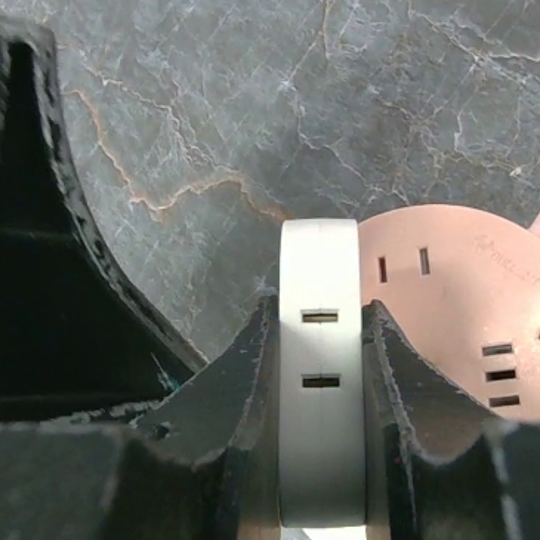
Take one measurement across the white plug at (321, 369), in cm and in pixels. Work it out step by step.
Physical size ≈ 5.9 cm
Edge pixels: (321, 219), (321, 525)
Size in pixels = 525 - 219 = 306 px
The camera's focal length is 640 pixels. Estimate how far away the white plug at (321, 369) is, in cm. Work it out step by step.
Depth = focal length · physical size / size in pixels = 640 · 5.9 / 306 = 12.3 cm
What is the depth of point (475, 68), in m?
0.212
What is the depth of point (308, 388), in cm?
12.2
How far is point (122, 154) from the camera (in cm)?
29.2
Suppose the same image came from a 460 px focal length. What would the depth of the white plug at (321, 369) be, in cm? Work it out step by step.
Depth = focal length · physical size / size in pixels = 460 · 5.9 / 306 = 8.9 cm
